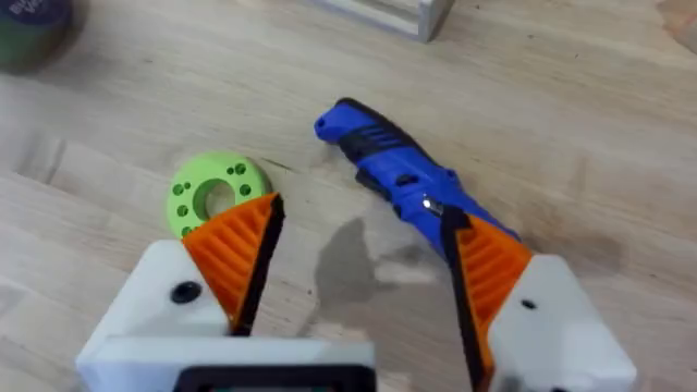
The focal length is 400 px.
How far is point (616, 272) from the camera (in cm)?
30.6
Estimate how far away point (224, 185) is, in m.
0.356
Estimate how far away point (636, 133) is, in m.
0.323
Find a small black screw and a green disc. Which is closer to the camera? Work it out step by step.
Small black screw: at (187, 290), depth ≈ 14.9 cm
Green disc: at (216, 169), depth ≈ 34.1 cm
Comparison: 14.9 < 34.1
Answer: small black screw
